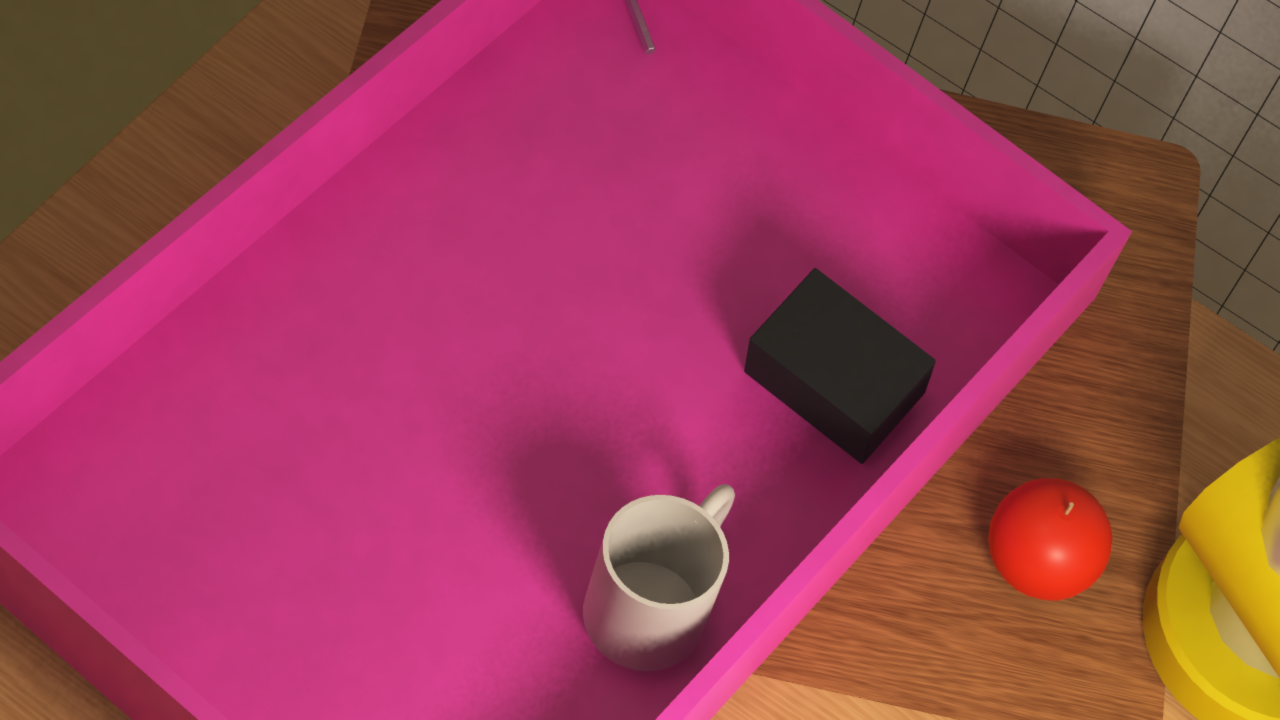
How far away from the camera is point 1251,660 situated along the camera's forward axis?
1.496 m

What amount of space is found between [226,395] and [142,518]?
0.299 ft

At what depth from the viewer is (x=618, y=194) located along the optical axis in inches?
64.61

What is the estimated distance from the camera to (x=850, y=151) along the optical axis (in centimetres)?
168.5

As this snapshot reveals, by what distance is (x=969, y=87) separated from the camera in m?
2.031

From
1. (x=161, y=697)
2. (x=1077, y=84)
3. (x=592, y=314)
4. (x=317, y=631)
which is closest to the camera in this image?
(x=161, y=697)

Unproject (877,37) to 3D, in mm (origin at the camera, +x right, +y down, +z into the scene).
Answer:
(182, -247, 2054)

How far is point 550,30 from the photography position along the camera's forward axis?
5.572ft

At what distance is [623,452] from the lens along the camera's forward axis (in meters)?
1.548

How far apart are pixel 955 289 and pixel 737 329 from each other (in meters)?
0.143

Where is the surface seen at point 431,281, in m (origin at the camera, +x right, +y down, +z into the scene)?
(-0.123, -0.046, 1.588)

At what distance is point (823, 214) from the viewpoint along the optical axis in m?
1.657

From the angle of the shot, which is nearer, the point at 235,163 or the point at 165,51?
the point at 235,163

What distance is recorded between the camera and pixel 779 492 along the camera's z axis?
1.550m

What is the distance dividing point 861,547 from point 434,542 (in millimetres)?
242

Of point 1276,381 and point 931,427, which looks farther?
point 1276,381

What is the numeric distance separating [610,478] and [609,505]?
0.058 feet

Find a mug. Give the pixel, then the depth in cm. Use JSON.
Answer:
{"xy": [658, 569], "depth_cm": 150.8}
